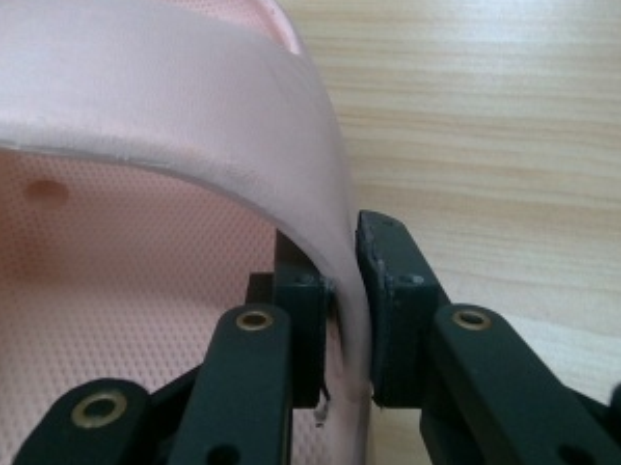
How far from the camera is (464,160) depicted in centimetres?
19.3

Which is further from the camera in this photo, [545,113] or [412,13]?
[412,13]

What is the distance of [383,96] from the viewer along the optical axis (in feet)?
0.697

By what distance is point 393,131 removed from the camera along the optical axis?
0.205 m

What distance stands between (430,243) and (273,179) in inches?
4.81

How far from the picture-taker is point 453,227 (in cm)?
18.4

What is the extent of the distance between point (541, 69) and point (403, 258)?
0.165m

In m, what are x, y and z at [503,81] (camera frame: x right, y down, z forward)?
(0.087, -0.068, 0.204)

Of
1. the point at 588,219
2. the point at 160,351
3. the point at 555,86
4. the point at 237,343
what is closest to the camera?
the point at 237,343

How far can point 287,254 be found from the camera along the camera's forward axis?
3.38 inches

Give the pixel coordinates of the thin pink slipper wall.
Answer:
(121, 102)

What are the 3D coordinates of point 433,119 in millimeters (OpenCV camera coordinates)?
(55, -51, 203)

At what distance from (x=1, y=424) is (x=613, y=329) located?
0.654 ft

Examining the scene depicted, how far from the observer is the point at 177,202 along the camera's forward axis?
17.3 centimetres

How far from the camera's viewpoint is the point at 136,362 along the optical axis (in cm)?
14.3

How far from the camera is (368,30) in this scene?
22.9 cm

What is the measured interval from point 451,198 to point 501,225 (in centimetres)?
2.2

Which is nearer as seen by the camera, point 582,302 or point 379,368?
point 379,368
